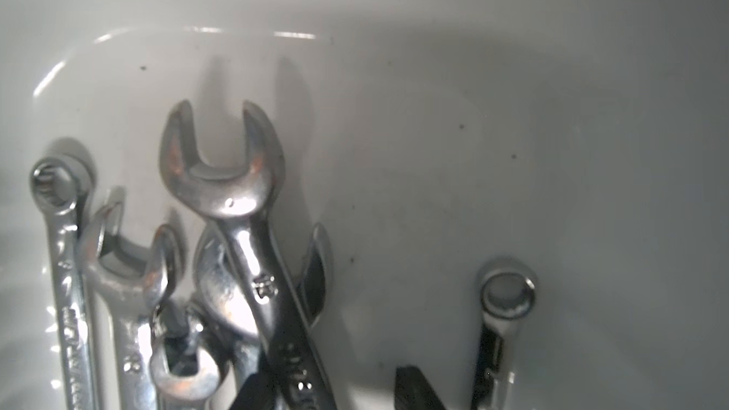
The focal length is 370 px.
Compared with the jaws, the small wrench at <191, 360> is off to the left.
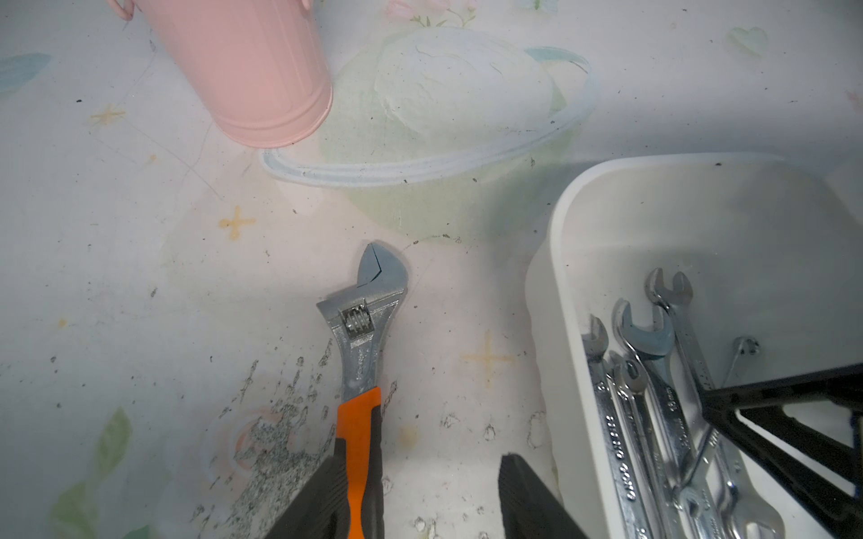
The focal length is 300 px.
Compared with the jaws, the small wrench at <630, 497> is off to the right.
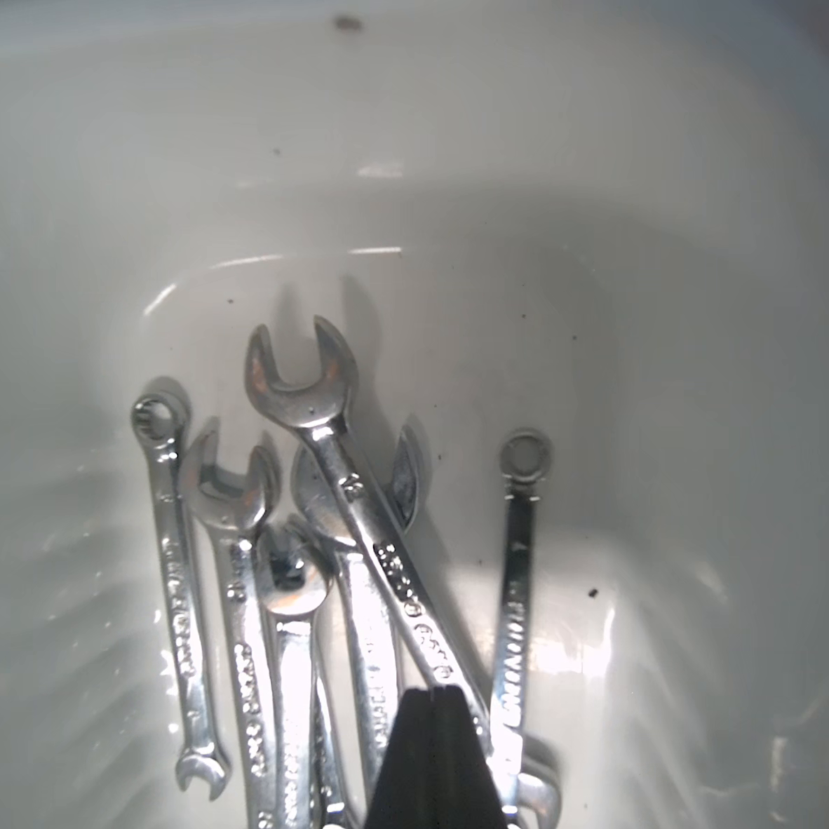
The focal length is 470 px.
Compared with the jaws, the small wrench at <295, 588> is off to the left.
